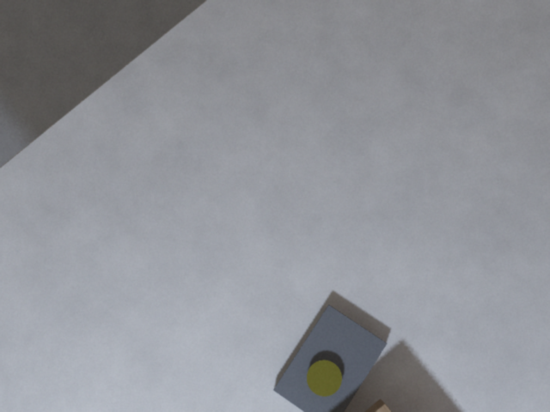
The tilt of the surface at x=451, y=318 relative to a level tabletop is 0°.
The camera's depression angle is 79°.
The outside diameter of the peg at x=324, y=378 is 4 cm.
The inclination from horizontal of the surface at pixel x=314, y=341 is 0°.
